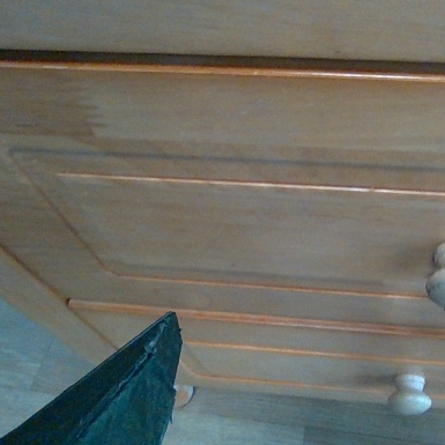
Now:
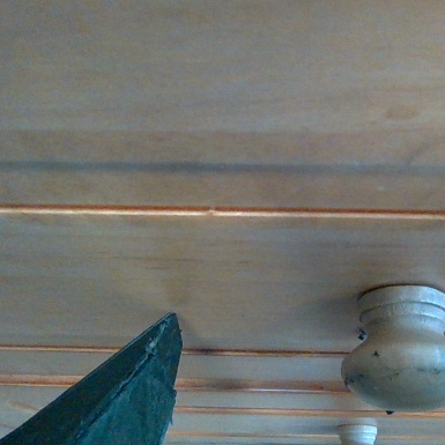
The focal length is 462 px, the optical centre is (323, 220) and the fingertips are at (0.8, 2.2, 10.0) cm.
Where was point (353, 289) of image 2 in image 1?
[433, 241]
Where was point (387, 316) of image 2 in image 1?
out of view
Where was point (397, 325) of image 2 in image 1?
out of view
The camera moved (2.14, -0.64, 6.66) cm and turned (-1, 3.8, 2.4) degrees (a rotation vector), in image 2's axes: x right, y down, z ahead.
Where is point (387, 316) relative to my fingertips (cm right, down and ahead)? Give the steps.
In image 1: out of view, so can't triangulate
Estimated depth ≈ 8.3 cm
Right of the camera = (x − centre x) × depth / focal length = (387 − 323) × 8.3 / 462 = 1.1 cm
Down from the camera = (y − centre y) × depth / focal length = (316 − 220) × 8.3 / 462 = 1.7 cm
From the fingertips = (right, down, depth) − fingertips = (1.1, 1.7, 8.3) − (0.8, 2.2, 10.0) = (0.3, -0.5, -1.7) cm
Between the fingers? maybe
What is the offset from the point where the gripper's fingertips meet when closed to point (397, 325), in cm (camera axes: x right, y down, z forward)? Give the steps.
In image 1: out of view, so can't triangulate
Estimated depth ≈ 8.1 cm
Right of the camera = (x − centre x) × depth / focal length = (397 − 323) × 8.1 / 462 = 1.3 cm
Down from the camera = (y − centre y) × depth / focal length = (325 − 220) × 8.1 / 462 = 1.8 cm
From the fingertips = (right, down, depth) − fingertips = (1.3, 1.8, 8.1) − (0.8, 2.2, 10.0) = (0.5, -0.4, -1.9) cm
Between the fingers? maybe
